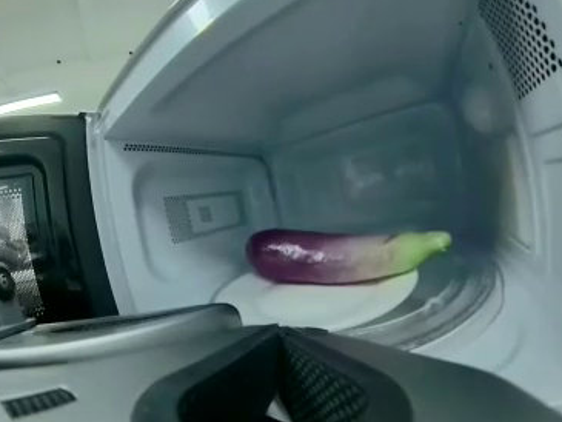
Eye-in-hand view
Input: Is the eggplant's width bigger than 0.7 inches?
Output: yes
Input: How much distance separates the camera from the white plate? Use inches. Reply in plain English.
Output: Depth: 6.2 inches.
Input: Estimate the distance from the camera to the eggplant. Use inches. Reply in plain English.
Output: Estimated at 7.1 inches.
